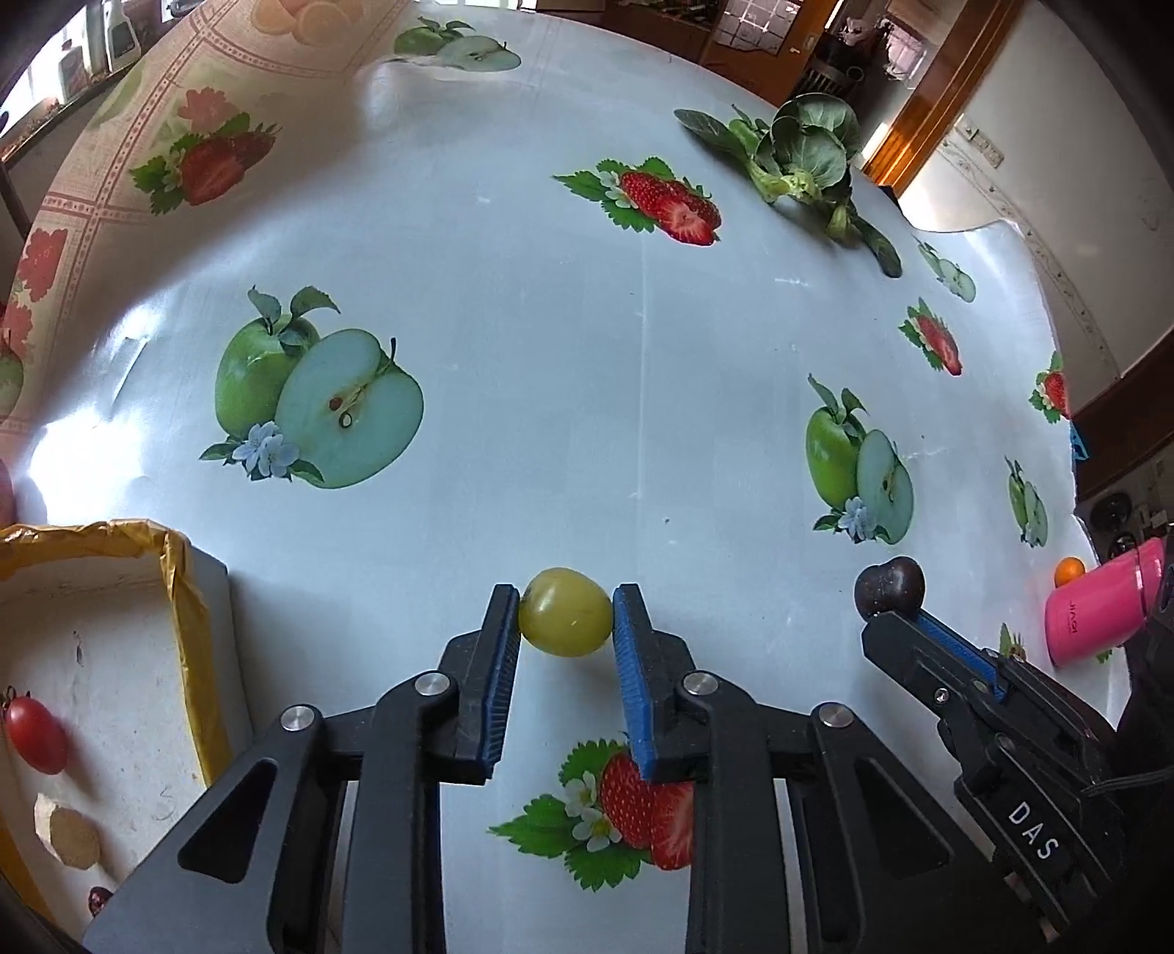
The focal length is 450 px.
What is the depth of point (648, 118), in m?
0.221
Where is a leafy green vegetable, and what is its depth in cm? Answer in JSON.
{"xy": [800, 158], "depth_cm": 23.7}
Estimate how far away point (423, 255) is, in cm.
16.4
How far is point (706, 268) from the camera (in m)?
0.196
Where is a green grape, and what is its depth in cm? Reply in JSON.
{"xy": [563, 610], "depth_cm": 11.2}
